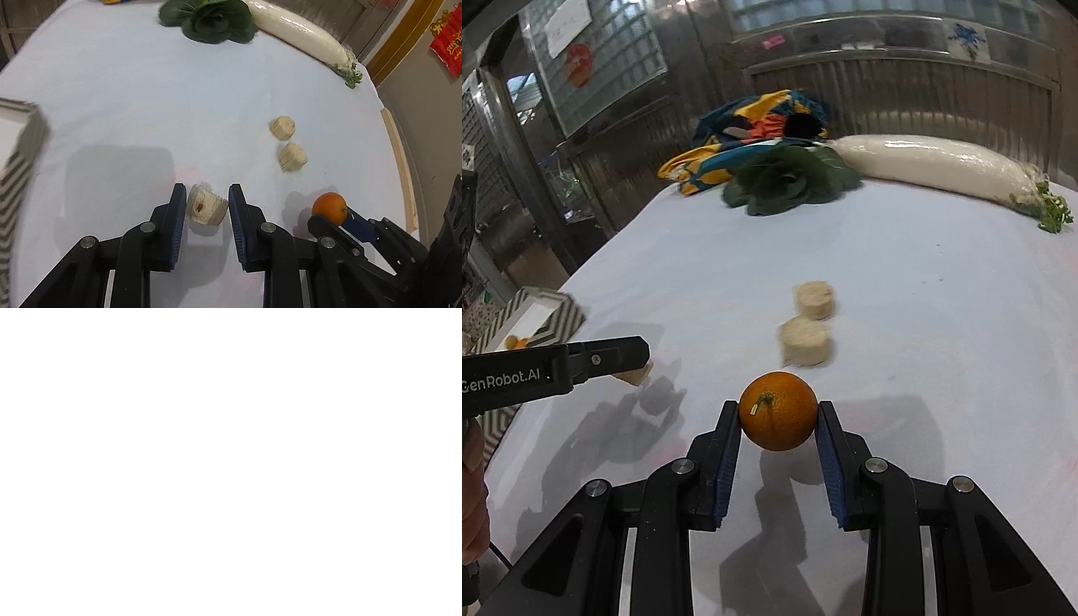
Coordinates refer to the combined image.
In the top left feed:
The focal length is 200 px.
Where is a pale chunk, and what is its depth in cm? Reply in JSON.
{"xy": [207, 209], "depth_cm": 12.1}
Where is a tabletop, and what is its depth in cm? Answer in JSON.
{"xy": [118, 87], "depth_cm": 19.8}
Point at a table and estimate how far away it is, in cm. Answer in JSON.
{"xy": [131, 100], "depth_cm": 19.4}
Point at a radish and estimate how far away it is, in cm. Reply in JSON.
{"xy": [297, 27], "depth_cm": 32.3}
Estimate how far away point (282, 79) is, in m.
0.282
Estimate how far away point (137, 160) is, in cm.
16.5
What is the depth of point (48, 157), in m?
0.140
